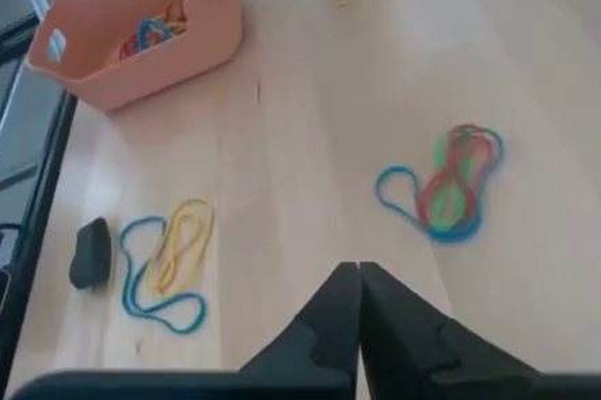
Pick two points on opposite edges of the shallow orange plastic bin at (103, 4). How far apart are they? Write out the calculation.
Real size ≈ 20.8 cm
Edge pixels: (33, 44), (239, 44)
Size in the image = 239 - 33 = 206 px
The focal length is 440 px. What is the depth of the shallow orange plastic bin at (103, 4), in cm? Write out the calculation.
Depth = focal length × real size / size in the image = 440 × 20.8 / 206 = 44.4 cm
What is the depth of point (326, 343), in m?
0.066
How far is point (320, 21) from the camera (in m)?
0.409
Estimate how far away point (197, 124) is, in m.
0.401
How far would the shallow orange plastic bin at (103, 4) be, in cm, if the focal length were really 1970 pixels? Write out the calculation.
Depth = focal length × real size / size in the image = 1970 × 20.8 / 206 = 198.9 cm
